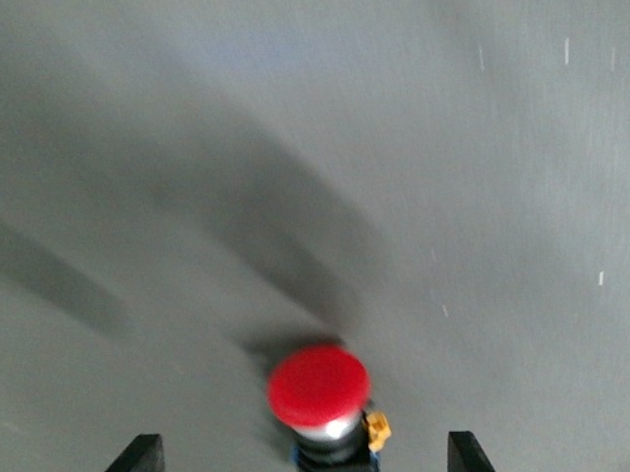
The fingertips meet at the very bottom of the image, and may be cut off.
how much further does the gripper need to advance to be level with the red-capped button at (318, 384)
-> 1.9 centimetres
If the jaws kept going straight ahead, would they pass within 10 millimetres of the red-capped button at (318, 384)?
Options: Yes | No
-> No
